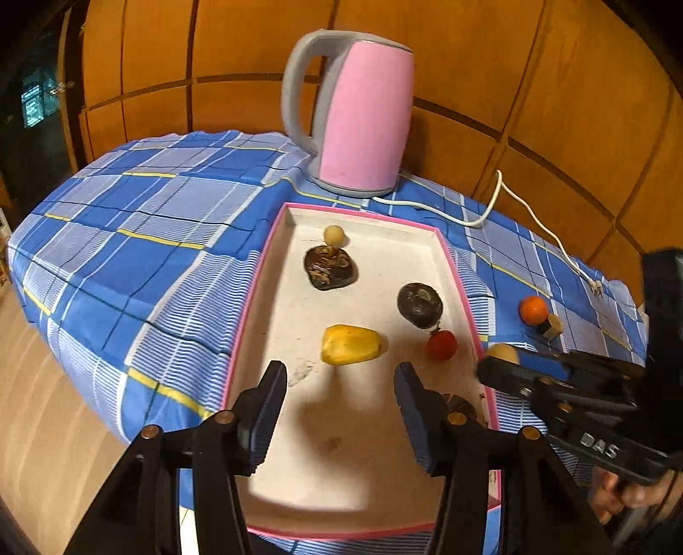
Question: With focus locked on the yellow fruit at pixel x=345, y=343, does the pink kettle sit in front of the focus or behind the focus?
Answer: behind the focus

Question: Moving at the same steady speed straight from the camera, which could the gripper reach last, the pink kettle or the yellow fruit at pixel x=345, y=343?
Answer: the pink kettle

